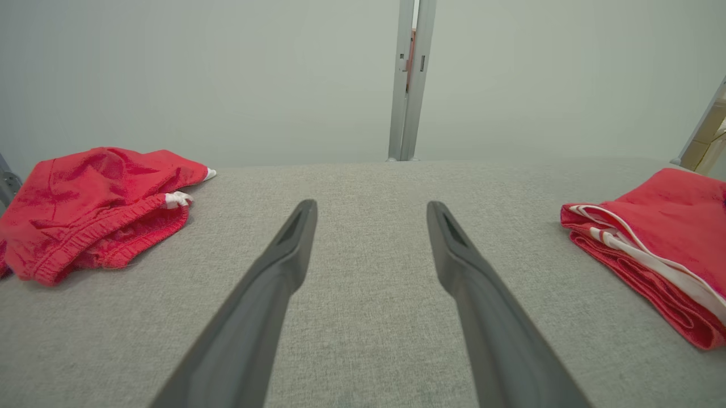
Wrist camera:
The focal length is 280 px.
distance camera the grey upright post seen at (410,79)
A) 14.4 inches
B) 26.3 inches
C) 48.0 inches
B) 26.3 inches

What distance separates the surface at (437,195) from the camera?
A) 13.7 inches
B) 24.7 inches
A) 13.7 inches

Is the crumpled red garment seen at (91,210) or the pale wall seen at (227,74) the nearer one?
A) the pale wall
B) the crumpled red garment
B) the crumpled red garment

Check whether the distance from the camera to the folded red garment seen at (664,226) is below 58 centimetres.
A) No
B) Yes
B) Yes

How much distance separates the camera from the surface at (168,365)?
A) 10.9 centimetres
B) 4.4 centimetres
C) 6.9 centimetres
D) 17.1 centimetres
D) 17.1 centimetres

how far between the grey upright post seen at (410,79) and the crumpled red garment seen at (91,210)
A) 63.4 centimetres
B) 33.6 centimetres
A) 63.4 centimetres

